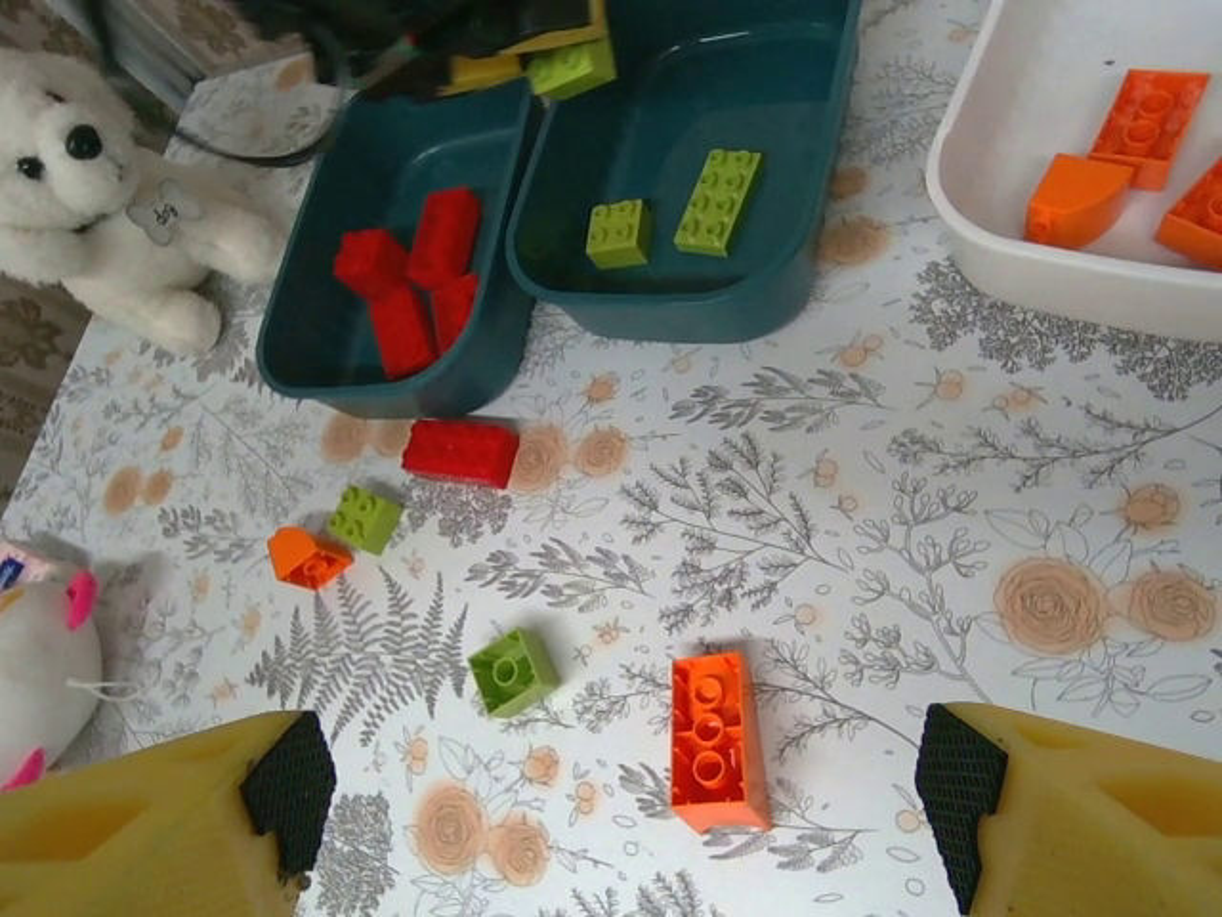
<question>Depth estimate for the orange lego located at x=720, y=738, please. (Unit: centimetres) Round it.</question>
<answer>Roughly 30 centimetres.</answer>
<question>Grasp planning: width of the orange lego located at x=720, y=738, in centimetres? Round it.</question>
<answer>Roughly 4 centimetres.</answer>
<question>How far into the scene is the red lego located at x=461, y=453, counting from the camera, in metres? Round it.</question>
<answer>Roughly 0.42 metres.</answer>
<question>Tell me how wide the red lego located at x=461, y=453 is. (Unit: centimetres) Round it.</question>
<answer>Roughly 4 centimetres.</answer>
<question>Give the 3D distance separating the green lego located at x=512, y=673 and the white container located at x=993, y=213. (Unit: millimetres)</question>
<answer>Roughly 327 millimetres.</answer>
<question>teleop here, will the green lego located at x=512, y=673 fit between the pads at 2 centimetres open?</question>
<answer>No.</answer>
